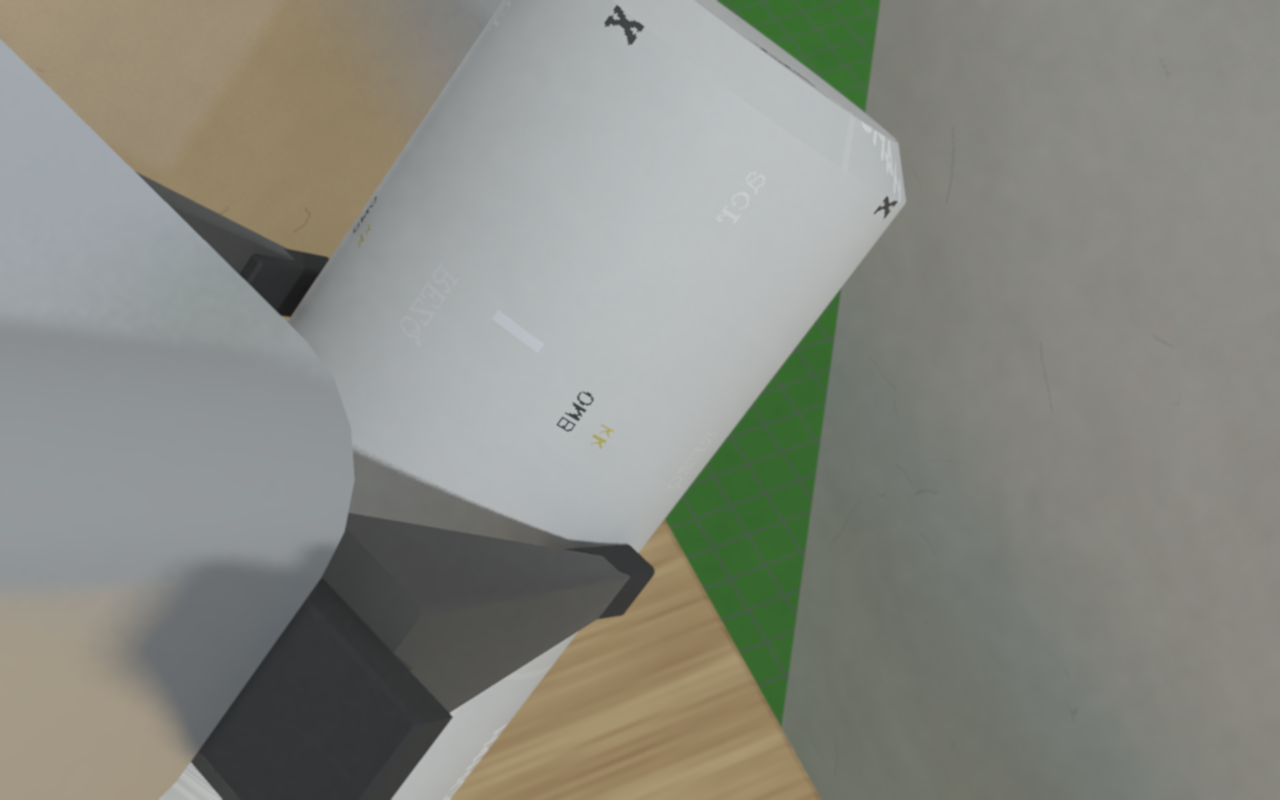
camera to the spot at pixel (756, 22) distance pls
a. 0.922 m b. 1.880 m
=> b. 1.880 m
How far do you reckon the spot at pixel (475, 651) is from the spot at pixel (263, 15)?
a. 0.435 m b. 0.710 m c. 1.162 m d. 0.266 m
=> d. 0.266 m
Say the depth of the spot at pixel (528, 571).
a. 0.301 m b. 0.452 m c. 0.201 m d. 0.134 m
=> c. 0.201 m
